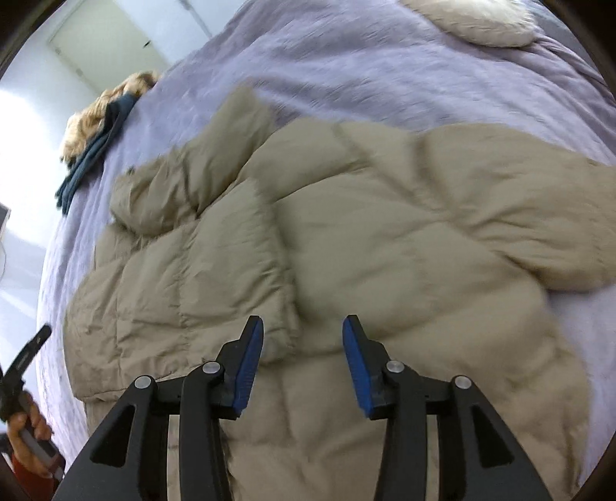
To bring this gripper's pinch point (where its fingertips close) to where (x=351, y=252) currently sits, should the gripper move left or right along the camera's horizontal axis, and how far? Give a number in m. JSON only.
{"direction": "right", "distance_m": 0.029}

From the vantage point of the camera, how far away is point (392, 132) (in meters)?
0.174

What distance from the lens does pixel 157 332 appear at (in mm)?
165

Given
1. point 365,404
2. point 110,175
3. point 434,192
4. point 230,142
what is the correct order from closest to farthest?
point 365,404
point 434,192
point 230,142
point 110,175

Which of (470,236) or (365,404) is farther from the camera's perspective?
(470,236)

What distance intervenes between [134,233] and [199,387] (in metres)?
0.245

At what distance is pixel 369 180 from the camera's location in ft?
0.516

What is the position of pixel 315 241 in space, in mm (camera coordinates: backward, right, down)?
(-156, 9, -14)

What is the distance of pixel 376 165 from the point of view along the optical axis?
160mm

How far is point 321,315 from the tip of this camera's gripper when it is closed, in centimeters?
1.6

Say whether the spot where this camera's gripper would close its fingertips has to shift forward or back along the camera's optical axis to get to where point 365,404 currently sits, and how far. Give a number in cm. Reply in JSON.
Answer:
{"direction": "back", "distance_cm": 6.4}

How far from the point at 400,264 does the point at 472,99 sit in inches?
10.60

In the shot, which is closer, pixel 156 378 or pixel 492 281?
pixel 492 281

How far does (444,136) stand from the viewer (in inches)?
5.61

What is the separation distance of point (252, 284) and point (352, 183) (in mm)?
98

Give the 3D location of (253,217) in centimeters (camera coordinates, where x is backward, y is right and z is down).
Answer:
(-16.3, -3.3, -3.2)

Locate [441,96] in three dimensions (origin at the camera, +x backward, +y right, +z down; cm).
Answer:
(-20.1, 17.3, -20.5)

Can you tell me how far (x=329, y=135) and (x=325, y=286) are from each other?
130mm

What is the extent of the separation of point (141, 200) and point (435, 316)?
0.925 feet

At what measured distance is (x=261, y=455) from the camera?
11.4cm

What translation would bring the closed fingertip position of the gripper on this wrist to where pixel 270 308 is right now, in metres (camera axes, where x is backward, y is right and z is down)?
(-0.021, -0.021, -0.007)

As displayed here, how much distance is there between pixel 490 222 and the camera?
114 millimetres

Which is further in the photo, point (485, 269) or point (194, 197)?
point (194, 197)

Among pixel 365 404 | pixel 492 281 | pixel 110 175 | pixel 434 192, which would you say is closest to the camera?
pixel 365 404

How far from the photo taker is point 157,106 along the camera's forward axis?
0.427 metres

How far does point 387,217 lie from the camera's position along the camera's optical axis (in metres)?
0.142

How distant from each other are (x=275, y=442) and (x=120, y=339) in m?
0.172
